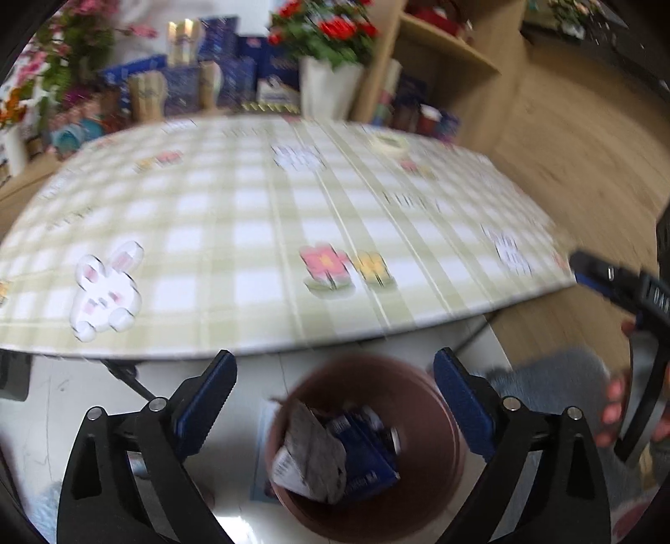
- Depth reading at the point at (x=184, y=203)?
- 24.0 centimeters
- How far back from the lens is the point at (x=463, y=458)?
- 25.3 centimeters
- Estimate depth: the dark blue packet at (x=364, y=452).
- 33.1 centimeters
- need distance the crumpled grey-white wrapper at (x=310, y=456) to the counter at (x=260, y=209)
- 29.2 centimeters
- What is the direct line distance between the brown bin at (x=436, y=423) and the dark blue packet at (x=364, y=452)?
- 11.8 centimeters
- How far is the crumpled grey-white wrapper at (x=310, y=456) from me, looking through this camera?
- 25.9 centimeters
